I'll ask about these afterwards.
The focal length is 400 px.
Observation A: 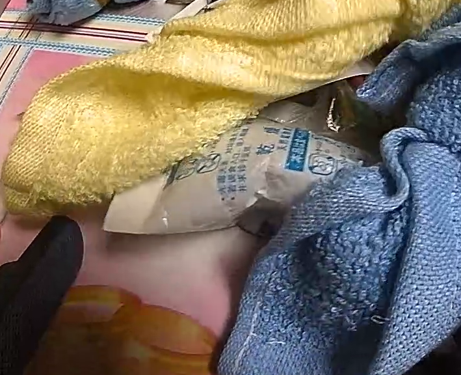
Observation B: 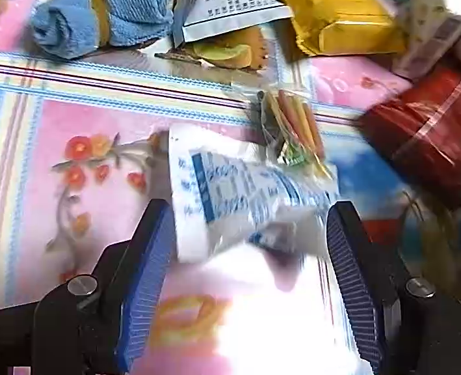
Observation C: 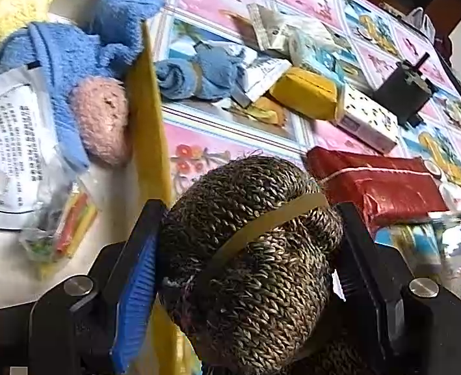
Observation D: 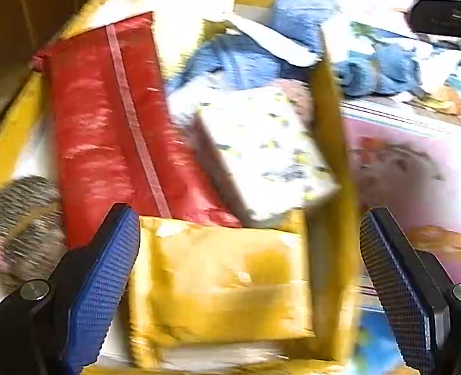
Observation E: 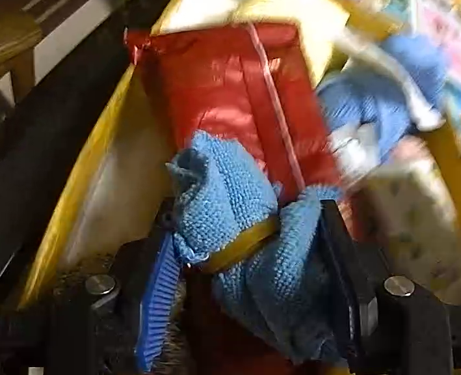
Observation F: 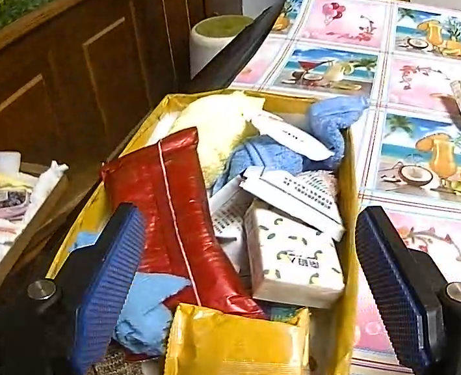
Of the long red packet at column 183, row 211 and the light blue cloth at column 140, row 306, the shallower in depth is the light blue cloth.
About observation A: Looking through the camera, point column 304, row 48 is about 3.5 in away.
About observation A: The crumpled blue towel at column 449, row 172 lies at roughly 3.1 in from the camera.
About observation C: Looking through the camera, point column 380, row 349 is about 2.9 in away.
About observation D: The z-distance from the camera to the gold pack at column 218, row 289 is 6.2 in.
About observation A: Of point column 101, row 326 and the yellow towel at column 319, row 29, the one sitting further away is point column 101, row 326.
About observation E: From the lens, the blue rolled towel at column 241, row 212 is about 4.2 in away.
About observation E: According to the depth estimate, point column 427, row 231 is 6.2 in from the camera.
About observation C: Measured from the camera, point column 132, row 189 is 8.4 in away.
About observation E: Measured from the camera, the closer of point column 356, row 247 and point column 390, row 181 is point column 356, row 247.
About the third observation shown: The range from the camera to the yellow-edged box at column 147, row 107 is 8.8 in.
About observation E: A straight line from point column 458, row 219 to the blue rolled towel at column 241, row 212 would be 5.9 in long.
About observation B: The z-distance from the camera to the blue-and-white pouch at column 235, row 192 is 6.2 in.
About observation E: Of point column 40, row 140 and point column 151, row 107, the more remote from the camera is point column 40, row 140.
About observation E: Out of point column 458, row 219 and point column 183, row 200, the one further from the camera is point column 458, row 219.
